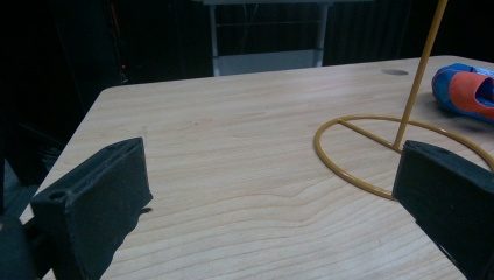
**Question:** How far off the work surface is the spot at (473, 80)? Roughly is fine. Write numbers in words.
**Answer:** Five centimetres.

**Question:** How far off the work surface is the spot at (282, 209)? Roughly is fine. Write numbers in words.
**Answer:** Zero centimetres.

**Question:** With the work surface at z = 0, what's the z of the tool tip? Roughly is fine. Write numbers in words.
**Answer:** Eight centimetres.

